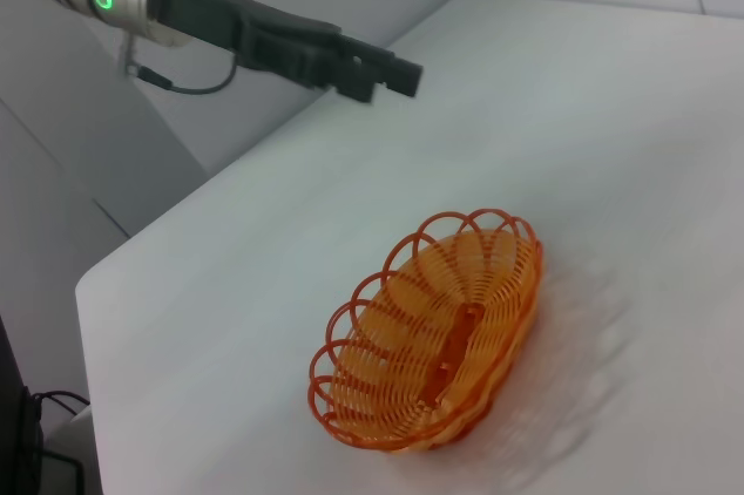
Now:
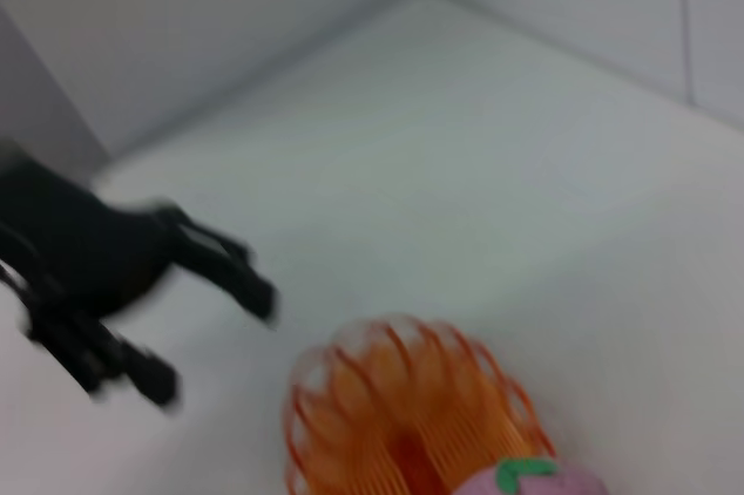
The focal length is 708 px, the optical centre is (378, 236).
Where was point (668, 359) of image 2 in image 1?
[695, 205]
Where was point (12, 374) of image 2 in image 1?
[137, 345]
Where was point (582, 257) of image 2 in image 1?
[613, 148]
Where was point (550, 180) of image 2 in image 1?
[579, 96]
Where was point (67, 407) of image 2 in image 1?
[187, 357]
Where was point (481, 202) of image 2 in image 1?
[519, 128]
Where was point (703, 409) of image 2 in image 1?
[729, 235]
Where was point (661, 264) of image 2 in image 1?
[683, 136]
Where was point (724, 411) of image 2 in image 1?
out of view
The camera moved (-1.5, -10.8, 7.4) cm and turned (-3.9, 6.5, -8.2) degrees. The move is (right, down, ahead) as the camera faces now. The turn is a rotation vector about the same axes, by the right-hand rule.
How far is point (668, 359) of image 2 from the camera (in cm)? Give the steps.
In image 1: (695, 205)
Lens distortion: small
With the camera's turn undone = (695, 205) rotated by (3.9, -6.5, 8.2) degrees = (608, 197)
Disparity in y = 197 − 359 = -162 px
Pixels from centre = 197 − 236 = -39 px
Depth = (focal length × move down − pixels from centre × move ahead) / disparity = (708 × (-10.8) − (-39) × 7.4) / (-162) = (-7646.4 − (-288.6)) / (-162) = -7357.8 / (-162) = 45.4 cm
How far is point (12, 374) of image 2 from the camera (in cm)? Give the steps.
In image 1: (137, 345)
Lens distortion: small
With the camera's turn undone = (137, 345) rotated by (3.9, -6.5, 8.2) degrees = (35, 258)
Disparity in y = 258 − 374 = -116 px
Pixels from centre = 258 − 236 = 22 px
Depth = (focal length × move down − pixels from centre × move ahead) / disparity = (708 × (-10.8) − 22 × 7.4) / (-116) = (-7646.4 − 162.8) / (-116) = -7809.2 / (-116) = 67.3 cm
